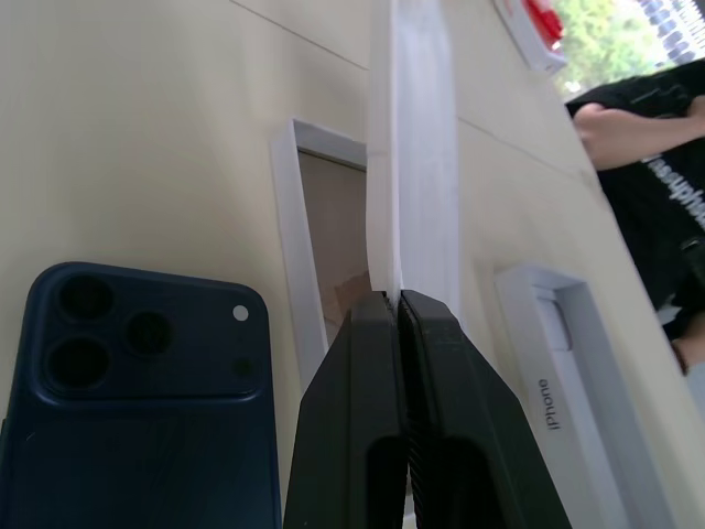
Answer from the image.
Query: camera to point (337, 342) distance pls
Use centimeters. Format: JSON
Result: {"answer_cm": 7.4}
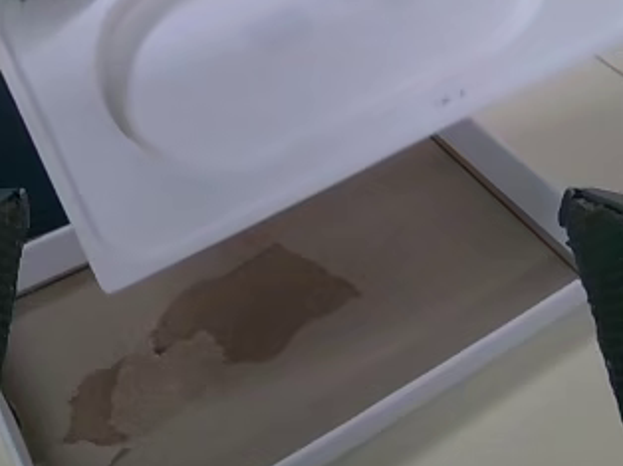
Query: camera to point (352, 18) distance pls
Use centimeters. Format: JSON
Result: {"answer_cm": 18.5}
